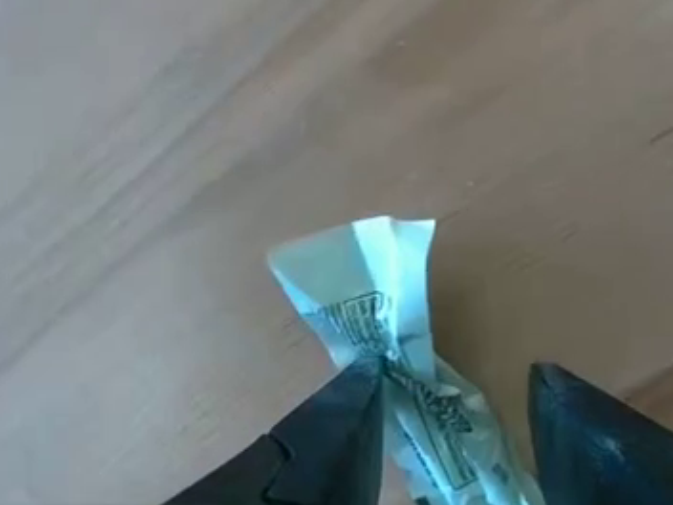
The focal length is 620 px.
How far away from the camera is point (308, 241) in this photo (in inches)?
3.88

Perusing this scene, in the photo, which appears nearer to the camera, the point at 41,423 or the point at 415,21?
the point at 415,21

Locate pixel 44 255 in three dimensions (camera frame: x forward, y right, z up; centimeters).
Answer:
(11.4, -5.0, -0.1)

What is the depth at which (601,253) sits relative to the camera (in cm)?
9.1

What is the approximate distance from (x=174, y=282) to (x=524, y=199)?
0.197ft

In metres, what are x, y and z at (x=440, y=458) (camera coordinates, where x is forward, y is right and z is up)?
(0.103, 0.018, -0.035)

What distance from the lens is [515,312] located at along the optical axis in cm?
9.7

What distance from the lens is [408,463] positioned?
10.6cm

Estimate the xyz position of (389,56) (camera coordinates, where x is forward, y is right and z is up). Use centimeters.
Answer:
(9.1, 0.8, 2.8)

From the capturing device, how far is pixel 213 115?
0.329ft

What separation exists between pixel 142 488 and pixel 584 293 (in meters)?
0.092

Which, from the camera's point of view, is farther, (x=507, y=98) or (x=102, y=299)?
(x=102, y=299)

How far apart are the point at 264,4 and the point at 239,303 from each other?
4.7 centimetres

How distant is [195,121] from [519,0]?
52 mm

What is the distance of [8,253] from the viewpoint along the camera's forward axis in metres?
0.116

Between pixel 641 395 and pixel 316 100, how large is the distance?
7.0cm

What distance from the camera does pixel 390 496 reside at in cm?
11.1

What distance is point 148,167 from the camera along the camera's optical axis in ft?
0.345

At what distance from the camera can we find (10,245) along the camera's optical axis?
115 millimetres

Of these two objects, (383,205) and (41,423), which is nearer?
(383,205)

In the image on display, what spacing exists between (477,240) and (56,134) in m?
0.070
